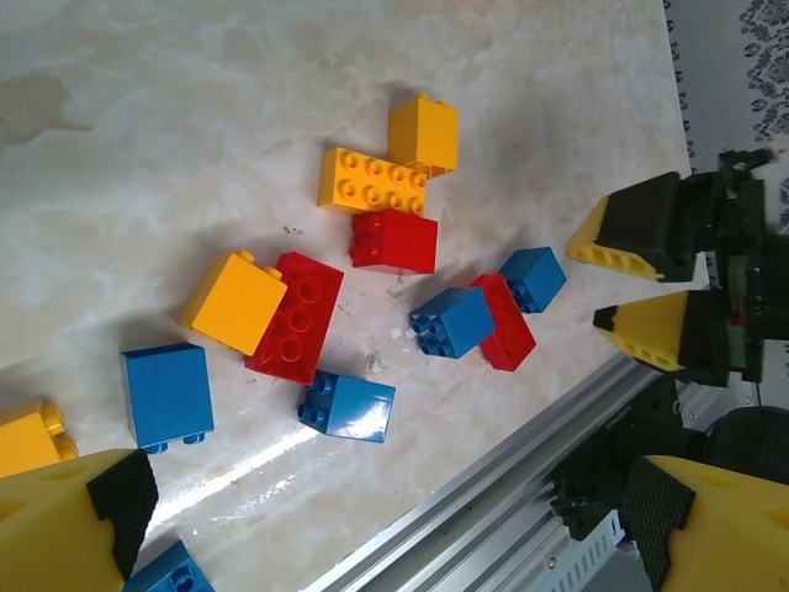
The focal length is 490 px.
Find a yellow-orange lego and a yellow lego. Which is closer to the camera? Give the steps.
Yellow-orange lego: at (231, 308), depth: about 22.3 cm
Yellow lego: at (423, 126), depth: about 28.6 cm
Comparison: 22.3 < 28.6
Closer: yellow-orange lego
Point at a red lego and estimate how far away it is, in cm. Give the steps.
Position in the image: (286, 354)
Endpoints: (276, 376), (315, 260)
Size in the image = sqrt((315 - 276)^2 + (376 - 260)^2) = 122 px
Real size: about 6.3 cm
Distance = focal length * real size / size in the image = 490 * 6.3 / 122 = 25.3 cm
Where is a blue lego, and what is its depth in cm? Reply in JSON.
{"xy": [165, 379], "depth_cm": 20.7}
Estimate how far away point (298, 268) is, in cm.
25.2
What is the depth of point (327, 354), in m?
0.285
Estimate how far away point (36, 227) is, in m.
0.207
